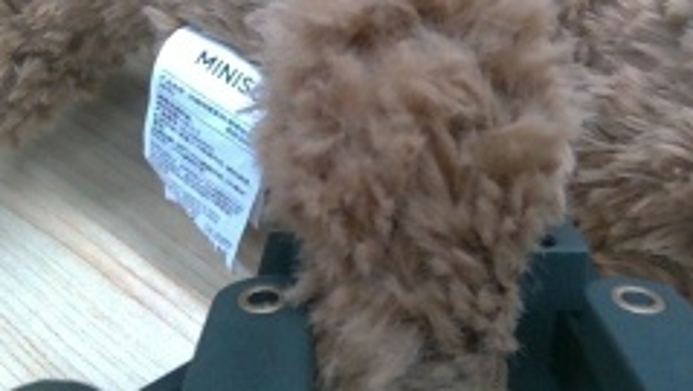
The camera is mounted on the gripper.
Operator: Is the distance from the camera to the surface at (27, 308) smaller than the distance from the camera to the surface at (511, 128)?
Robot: no
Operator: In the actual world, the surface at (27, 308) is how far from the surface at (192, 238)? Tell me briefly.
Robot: About 0.050 meters apart.
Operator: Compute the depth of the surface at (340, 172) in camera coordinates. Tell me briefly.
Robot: Roughly 0.071 meters.
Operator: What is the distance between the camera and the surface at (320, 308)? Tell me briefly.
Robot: 0.073 meters from the camera.
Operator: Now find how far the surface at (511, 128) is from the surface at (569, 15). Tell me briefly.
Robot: Around 0.065 meters.
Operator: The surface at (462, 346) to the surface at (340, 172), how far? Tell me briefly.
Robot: approx 0.025 meters
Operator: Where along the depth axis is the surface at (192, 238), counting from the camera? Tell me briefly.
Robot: 0.200 meters.
